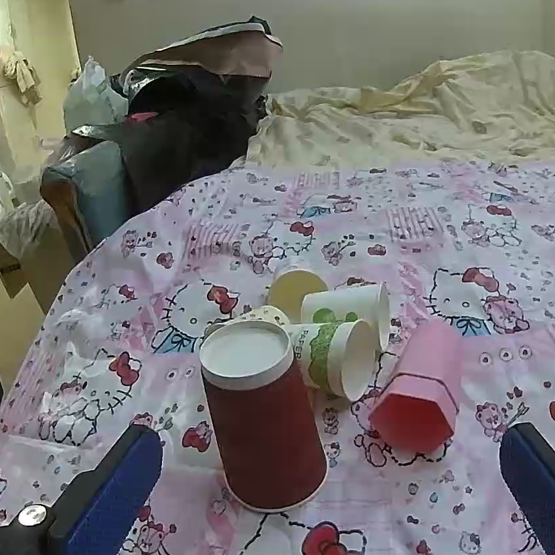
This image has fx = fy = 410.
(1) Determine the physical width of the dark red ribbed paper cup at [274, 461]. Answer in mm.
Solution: I'd put it at 65 mm.
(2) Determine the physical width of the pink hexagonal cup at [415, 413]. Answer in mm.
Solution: I'd put it at 59 mm.
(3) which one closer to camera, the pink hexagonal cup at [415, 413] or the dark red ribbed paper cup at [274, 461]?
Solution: The dark red ribbed paper cup, by the look of it.
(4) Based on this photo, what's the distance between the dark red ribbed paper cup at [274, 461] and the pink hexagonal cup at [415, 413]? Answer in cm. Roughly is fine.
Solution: Around 11 cm, point to point.
